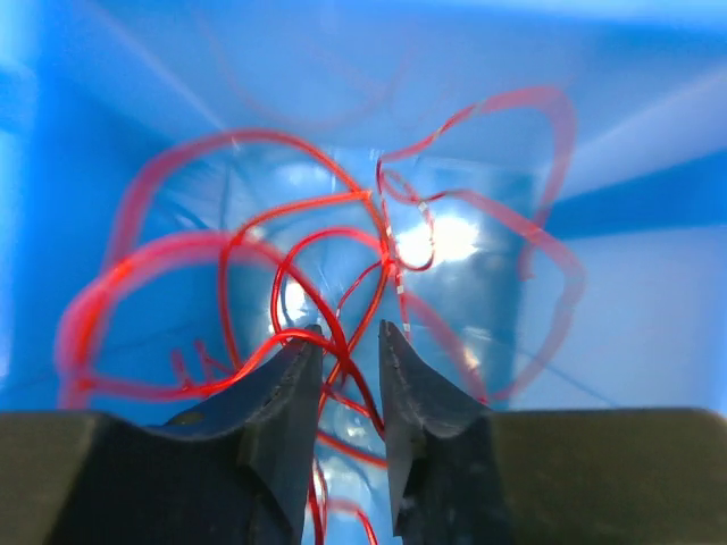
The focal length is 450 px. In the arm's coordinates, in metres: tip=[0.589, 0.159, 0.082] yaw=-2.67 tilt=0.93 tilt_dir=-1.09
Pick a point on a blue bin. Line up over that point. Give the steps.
Blue bin: pixel (657, 147)
Where the gripper would land: (355, 327)
Offset right in the picture ≈ 0.081 m
Offset up in the picture ≈ 0.049 m
Picture right, in the arm's axes = (cos(yaw), sin(yaw)) = (cos(-2.67), sin(-2.67)) = (-0.891, -0.454)
Picture up, in the arm's axes = (-sin(yaw), cos(yaw)) = (0.454, -0.891)
Move = offset right * picture right + offset up * picture up = 0.081 * (-0.891, -0.454) + 0.049 * (0.454, -0.891) = (-0.050, -0.080) m
Goal = tip + move = (0.589, 0.159) + (-0.050, -0.080) = (0.539, 0.079) m
Distance to move = sqrt((-0.050)^2 + (-0.080)^2) = 0.094 m
Lined up before moving (within 0.02 m)? 0.094 >= 0.02, so no
